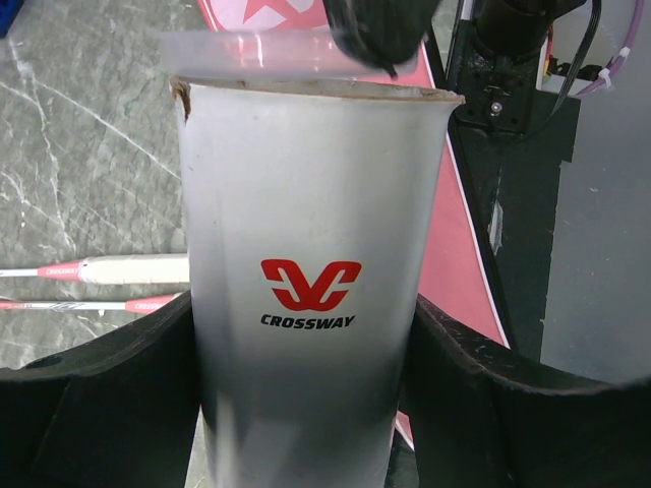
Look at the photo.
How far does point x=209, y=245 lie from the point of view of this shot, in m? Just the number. 0.085
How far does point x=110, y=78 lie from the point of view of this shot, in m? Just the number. 0.407
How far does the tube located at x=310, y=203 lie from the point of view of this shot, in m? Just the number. 0.074
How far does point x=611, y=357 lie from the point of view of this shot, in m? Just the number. 0.321
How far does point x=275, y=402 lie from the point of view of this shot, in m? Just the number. 0.095
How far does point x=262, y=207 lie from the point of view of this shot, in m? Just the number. 0.075
